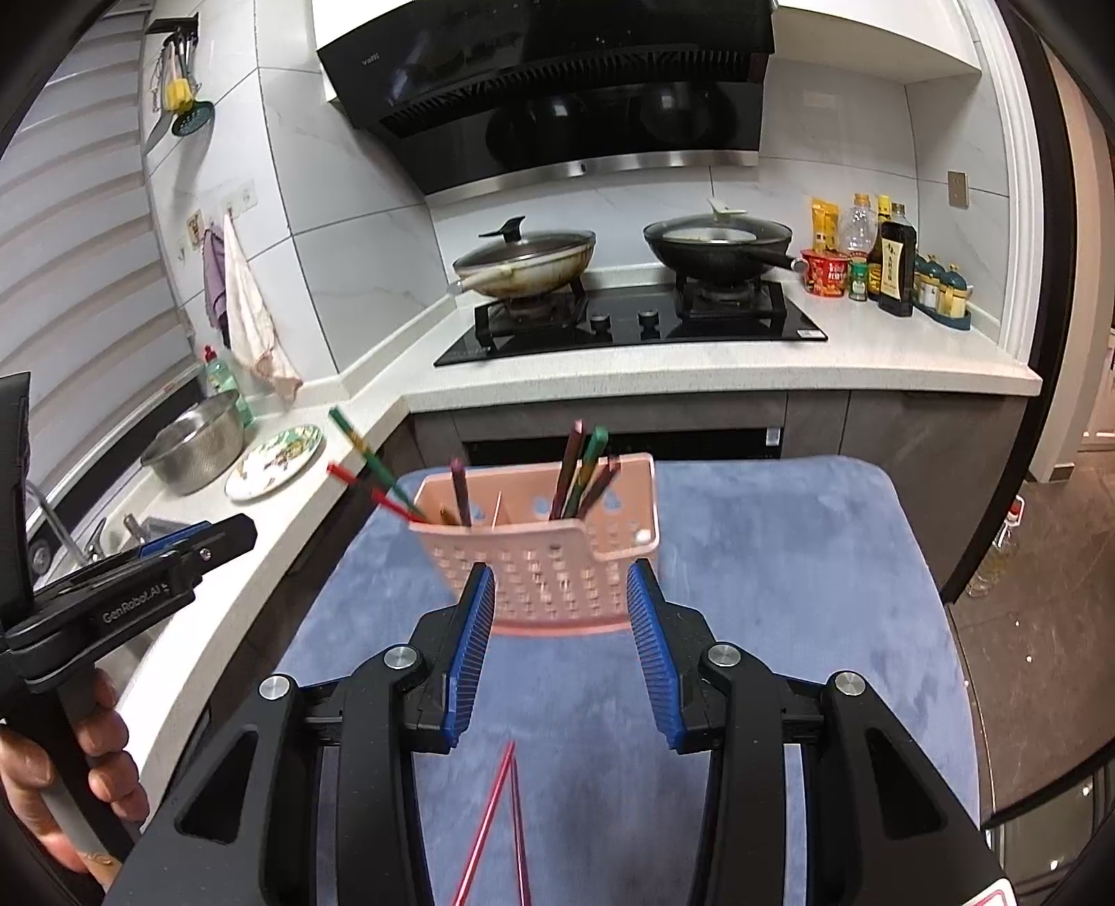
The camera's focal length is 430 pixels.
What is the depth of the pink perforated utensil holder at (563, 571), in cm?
33.9
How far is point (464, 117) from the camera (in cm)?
74.2
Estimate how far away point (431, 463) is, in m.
0.858
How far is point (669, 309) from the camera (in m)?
0.861
